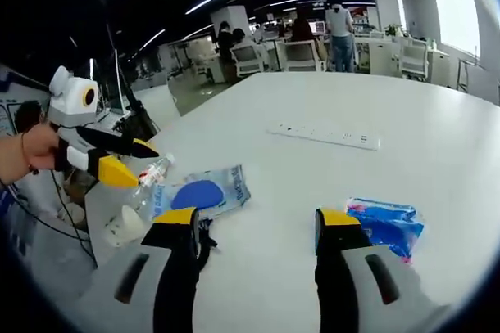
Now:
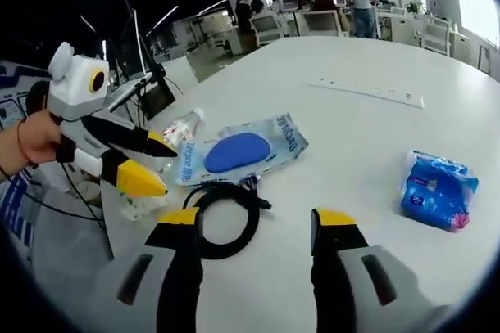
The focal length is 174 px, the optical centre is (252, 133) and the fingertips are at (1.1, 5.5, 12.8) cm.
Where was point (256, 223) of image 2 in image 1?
[206, 257]
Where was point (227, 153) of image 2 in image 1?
[189, 197]
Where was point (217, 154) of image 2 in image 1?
[182, 197]
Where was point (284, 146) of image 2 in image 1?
[233, 195]
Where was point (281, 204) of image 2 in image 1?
[227, 243]
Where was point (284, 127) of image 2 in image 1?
[236, 177]
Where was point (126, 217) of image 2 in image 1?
[110, 243]
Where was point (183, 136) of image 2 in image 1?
[155, 179]
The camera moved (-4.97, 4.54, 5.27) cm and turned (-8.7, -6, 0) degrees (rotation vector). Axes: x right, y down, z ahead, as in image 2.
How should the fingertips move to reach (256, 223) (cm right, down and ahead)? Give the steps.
In image 1: (206, 257)
Lens distortion: too large to triangulate
Depth ≈ 18.1 cm
Right of the camera ≈ 0.4 cm
Down from the camera ≈ 10.5 cm
Offset = (right, down, depth) − fingertips = (0.4, 10.5, 18.1) − (1.1, 5.5, 12.8) = (-0.7, 5.0, 5.3) cm
Is that point where the fingertips would close? no
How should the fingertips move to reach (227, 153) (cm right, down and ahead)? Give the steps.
In image 1: (189, 197)
Lens distortion: too large to triangulate
Depth ≈ 28.4 cm
Right of the camera = (x − centre x) × depth / focal length = (227 − 252) × 28.4 / 174 = -4.1 cm
Down from the camera = (y − centre y) × depth / focal length = (153 − 133) × 28.4 / 174 = 3.3 cm
Offset = (right, down, depth) − fingertips = (-4.1, 3.3, 28.4) − (1.1, 5.5, 12.8) = (-5.2, -2.2, 15.6) cm
Is that point where the fingertips would close? no
